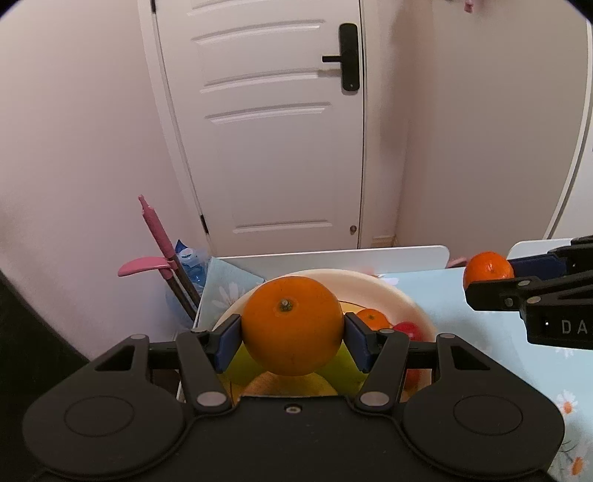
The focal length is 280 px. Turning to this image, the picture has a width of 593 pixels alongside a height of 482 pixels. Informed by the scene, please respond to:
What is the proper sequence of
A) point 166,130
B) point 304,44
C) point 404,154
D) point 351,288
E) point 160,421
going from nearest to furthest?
1. point 160,421
2. point 351,288
3. point 304,44
4. point 166,130
5. point 404,154

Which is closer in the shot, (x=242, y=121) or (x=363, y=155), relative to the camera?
(x=242, y=121)

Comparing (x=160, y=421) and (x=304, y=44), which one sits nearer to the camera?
(x=160, y=421)

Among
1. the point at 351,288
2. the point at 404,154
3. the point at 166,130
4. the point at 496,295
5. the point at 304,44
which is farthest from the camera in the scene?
the point at 404,154

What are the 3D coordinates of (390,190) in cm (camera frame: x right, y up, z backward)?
(45.3, 30.7, -120.9)

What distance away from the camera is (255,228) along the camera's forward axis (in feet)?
4.464

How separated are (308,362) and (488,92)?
0.703 m

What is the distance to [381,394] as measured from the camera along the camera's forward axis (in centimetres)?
6.2

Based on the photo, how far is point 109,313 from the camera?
0.673 meters

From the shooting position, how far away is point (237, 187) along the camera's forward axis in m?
1.204

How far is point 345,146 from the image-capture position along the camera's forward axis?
1.071m

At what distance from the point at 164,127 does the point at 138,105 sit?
0.193 metres

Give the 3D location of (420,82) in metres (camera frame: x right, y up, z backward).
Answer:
(0.465, 0.632, -0.786)

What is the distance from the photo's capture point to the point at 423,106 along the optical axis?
0.817 m

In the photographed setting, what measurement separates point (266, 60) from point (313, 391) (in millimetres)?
1062

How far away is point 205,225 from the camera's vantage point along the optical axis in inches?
52.91

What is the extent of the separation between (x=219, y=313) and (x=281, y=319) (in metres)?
0.140

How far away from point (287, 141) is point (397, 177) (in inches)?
20.55

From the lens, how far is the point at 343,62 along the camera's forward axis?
82.1cm

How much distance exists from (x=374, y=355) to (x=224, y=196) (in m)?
1.227

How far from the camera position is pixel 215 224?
1.340 m

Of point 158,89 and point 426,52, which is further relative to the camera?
point 158,89

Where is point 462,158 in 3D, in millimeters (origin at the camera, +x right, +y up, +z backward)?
(479, 277, -643)
